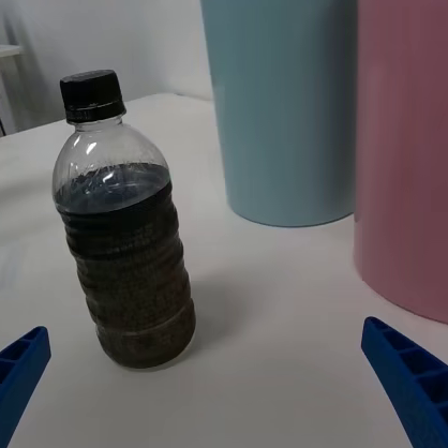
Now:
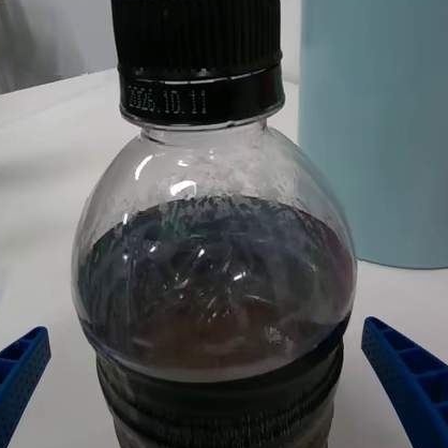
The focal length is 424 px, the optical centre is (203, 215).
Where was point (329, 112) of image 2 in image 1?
[227, 125]
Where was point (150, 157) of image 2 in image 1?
[79, 137]
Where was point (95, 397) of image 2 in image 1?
[81, 301]
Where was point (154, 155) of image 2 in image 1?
[80, 136]
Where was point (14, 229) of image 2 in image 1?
[31, 221]
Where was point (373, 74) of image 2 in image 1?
[243, 100]
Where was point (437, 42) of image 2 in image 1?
[270, 80]
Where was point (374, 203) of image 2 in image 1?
[260, 181]
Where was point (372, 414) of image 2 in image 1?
[242, 298]
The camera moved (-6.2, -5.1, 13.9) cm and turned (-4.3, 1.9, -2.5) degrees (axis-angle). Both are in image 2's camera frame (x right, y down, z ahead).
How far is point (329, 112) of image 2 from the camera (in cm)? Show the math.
Match in image 1: (227, 125)
Lens distortion: small
Corrected for the turn = (227, 125) rotated by (4.3, -1.9, 2.5) degrees = (218, 92)
Disparity in x = 218 - 329 = -111 px
Pixels from centre = 218 - 203 = 15 px
Depth = (focal length · move right - pixels from centre · move ahead) / disparity = (424 · (-6.2) - 15 · 13.9) / (-111) = (-2628.8 - 208.5) / (-111) = -2837.3 / (-111) = 25.6 cm
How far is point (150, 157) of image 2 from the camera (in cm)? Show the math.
Match in image 1: (79, 137)
Lens distortion: small
Corrected for the turn = (79, 137) rotated by (4.3, -1.9, 2.5) degrees = (66, 97)
Disparity in x = 66 - 150 = -84 px
Pixels from centre = 66 - 203 = -137 px
Depth = (focal length · move right - pixels from centre · move ahead) / disparity = (424 · (-6.2) - (-137) · 13.9) / (-84) = (-2628.8 - (-1904.3)) / (-84) = -724.5 / (-84) = 8.6 cm
